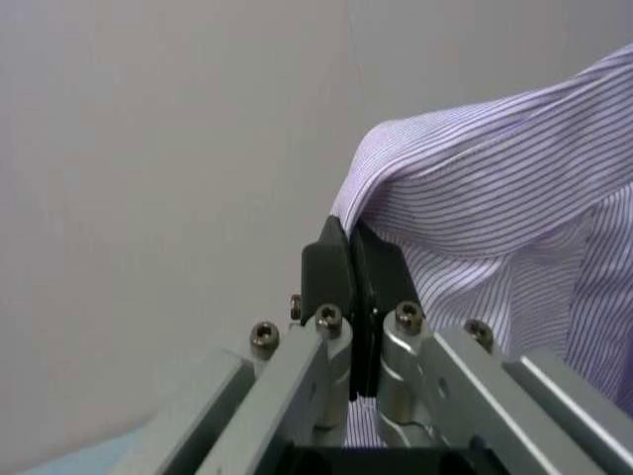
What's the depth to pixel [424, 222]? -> 13.4 cm
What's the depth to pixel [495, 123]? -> 12.3 cm
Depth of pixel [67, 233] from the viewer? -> 59.6 cm
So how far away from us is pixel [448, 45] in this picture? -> 55.1 cm
